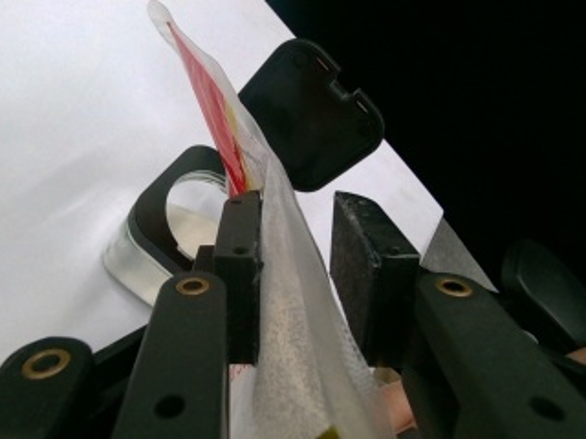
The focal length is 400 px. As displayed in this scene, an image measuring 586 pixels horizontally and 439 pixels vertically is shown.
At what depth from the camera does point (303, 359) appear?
0.240ft

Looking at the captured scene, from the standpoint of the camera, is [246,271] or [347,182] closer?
[246,271]

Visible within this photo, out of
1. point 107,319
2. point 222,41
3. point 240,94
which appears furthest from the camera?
point 222,41

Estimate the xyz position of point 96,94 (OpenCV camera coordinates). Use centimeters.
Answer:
(-14.9, -9.5, 28.8)

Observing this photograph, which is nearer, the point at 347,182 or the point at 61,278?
the point at 61,278

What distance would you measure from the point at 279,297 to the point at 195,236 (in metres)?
0.227

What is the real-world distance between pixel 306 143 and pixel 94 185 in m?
0.152

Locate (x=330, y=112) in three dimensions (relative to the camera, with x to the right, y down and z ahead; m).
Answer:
(0.019, -0.055, 0.208)

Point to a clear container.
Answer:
(173,227)

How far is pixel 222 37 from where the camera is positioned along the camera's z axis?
1.282ft

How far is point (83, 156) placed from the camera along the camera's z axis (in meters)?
0.266

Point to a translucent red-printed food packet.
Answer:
[286, 238]

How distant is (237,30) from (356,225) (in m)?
0.378

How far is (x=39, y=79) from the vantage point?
0.871 feet

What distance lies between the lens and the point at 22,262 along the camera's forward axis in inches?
8.77

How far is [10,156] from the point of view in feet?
0.779

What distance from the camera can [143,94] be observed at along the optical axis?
313 mm

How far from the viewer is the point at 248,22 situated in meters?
0.421

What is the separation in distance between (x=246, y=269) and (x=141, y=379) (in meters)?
0.031
